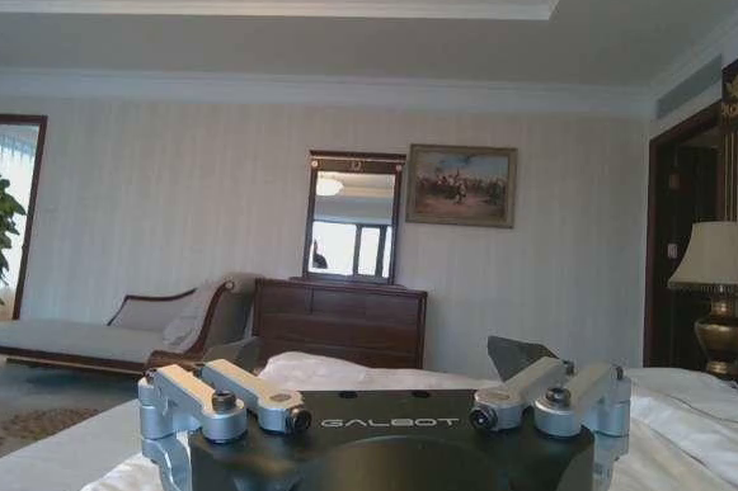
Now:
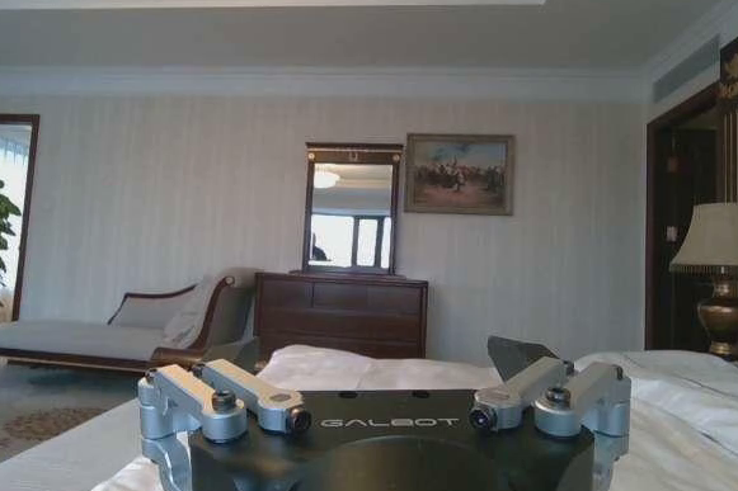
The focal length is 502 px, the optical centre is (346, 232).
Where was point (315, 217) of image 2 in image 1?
[317, 224]
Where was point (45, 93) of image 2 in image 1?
[53, 95]
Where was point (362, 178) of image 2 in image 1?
[365, 186]
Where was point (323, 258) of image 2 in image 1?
[324, 265]
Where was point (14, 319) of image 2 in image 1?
[15, 317]
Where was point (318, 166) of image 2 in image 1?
[321, 174]
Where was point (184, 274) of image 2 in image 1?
[185, 278]
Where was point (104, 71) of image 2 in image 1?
[112, 75]
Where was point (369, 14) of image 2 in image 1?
[374, 26]
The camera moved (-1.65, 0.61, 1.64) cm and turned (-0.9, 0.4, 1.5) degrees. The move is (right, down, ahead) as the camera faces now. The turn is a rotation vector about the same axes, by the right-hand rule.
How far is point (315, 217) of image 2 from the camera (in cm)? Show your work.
In image 1: (317, 224)
Lens distortion: small
With the camera's turn undone = (317, 224) rotated by (0.9, -0.4, -1.5) degrees = (313, 217)
Disparity in x = 313 - 315 = -2 px, too small to triangulate
Depth by eye ≈ 380.8 cm
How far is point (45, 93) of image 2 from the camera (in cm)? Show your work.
In image 1: (53, 95)
Lens distortion: small
With the camera's turn undone = (53, 95) rotated by (0.9, -0.4, -1.5) degrees = (43, 94)
Disparity in x = 43 - 45 = -2 px, too small to triangulate
Depth by eye ≈ 417.2 cm
